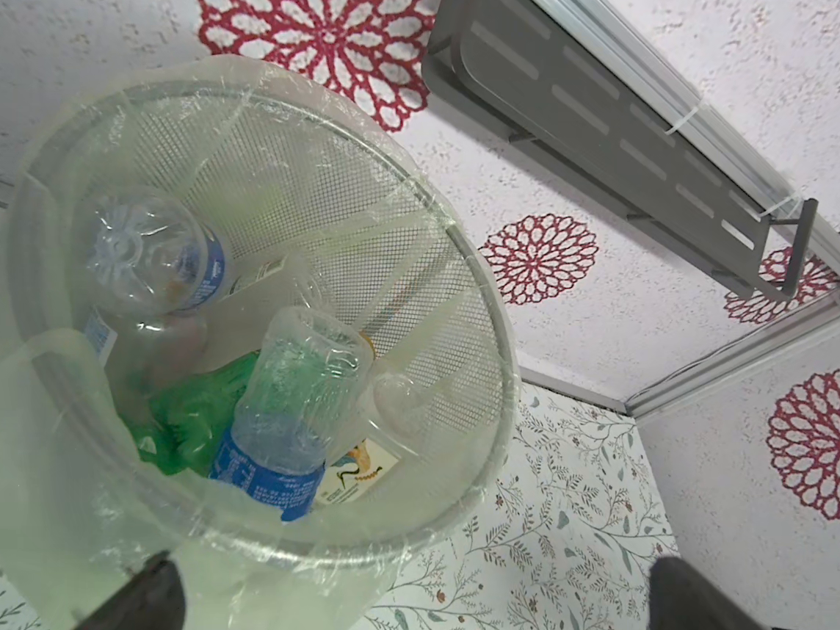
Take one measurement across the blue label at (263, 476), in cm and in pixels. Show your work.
Actual span ≈ 5.7 cm
Edges: (217, 457), (314, 497)
Span in pixels = √((314 - 217)² + (497 - 457)²) = 105 px
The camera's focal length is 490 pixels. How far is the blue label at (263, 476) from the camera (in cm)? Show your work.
Depth = focal length · actual span / span in pixels = 490 · 5.7 / 105 = 26.6 cm
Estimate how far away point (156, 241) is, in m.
0.258
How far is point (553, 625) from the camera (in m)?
0.567
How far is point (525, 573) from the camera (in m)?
0.579
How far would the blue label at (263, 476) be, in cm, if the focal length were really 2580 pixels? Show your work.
Depth = focal length · actual span / span in pixels = 2580 · 5.7 / 105 = 140.1 cm
